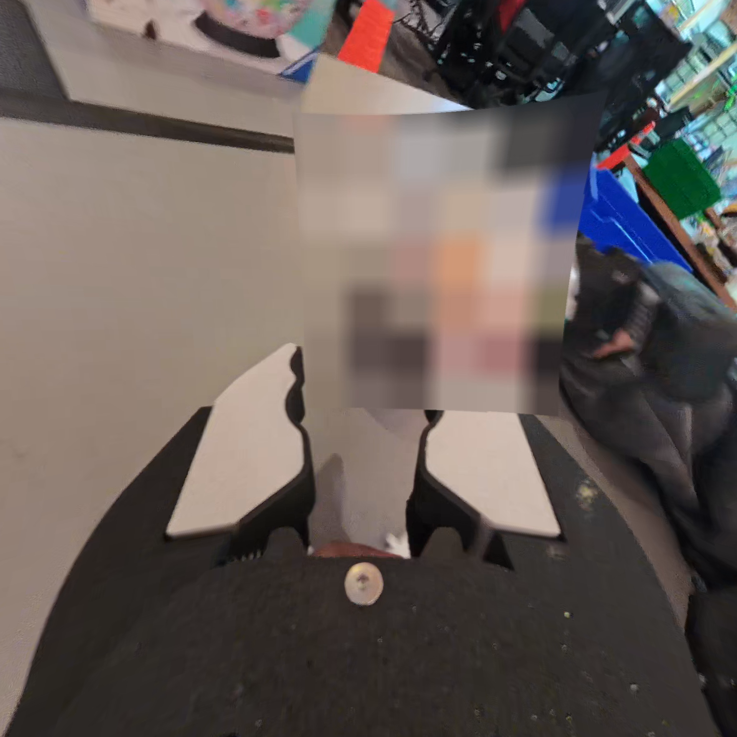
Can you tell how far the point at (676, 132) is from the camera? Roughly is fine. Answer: Roughly 453 cm from the viewpoint.
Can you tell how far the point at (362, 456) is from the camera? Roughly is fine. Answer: Roughly 20 cm from the viewpoint.
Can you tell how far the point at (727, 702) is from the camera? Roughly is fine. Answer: Roughly 26 cm from the viewpoint.
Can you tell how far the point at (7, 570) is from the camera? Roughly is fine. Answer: Roughly 11 cm from the viewpoint.
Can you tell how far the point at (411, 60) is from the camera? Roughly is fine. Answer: Roughly 246 cm from the viewpoint.
